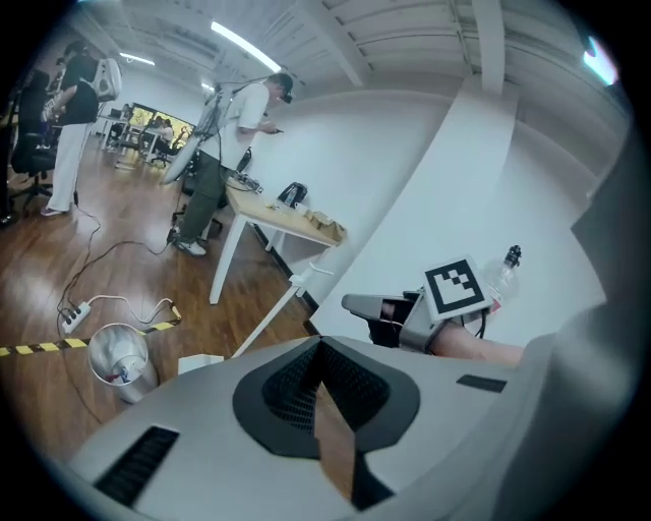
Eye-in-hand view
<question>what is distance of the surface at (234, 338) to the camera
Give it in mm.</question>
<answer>Estimated at 847 mm.</answer>
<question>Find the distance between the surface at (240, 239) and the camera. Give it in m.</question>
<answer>1.981 m.</answer>
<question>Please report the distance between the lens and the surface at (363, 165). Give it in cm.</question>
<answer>Depth: 143.9 cm.</answer>
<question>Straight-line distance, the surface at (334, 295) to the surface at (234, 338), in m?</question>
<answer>It comes to 0.783 m.</answer>
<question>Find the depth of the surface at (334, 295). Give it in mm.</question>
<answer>About 1196 mm.</answer>
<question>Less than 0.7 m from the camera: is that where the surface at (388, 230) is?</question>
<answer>no</answer>
